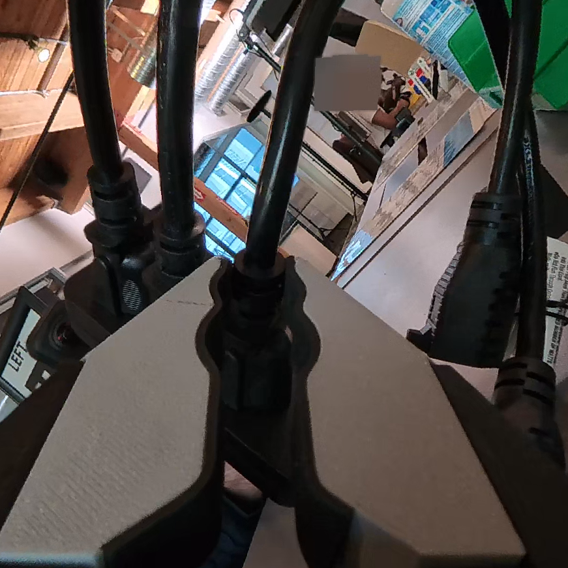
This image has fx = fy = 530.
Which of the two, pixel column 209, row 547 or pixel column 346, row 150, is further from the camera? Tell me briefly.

pixel column 346, row 150

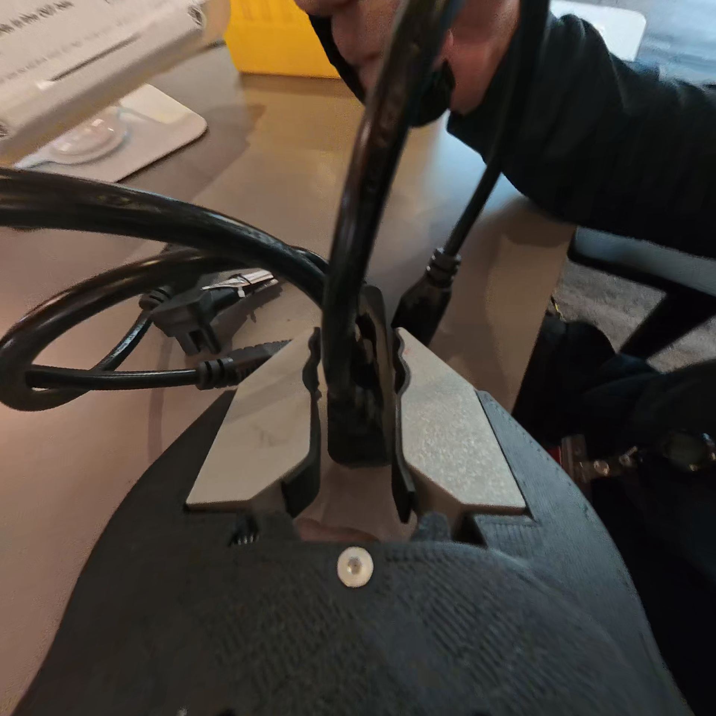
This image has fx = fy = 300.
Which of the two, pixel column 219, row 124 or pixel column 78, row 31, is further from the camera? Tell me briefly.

pixel column 219, row 124

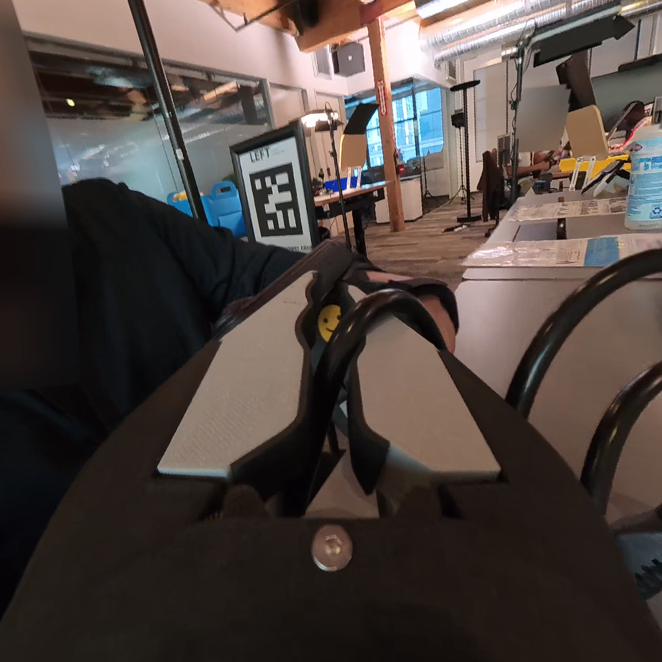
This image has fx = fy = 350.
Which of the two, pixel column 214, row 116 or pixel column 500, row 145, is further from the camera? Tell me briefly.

pixel column 214, row 116

